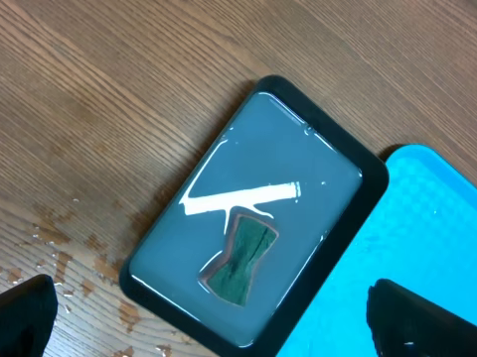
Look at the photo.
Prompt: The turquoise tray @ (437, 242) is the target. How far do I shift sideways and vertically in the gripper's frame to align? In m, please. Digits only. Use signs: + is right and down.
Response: (0.290, 0.183)

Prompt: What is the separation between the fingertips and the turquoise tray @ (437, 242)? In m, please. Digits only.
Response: 0.434

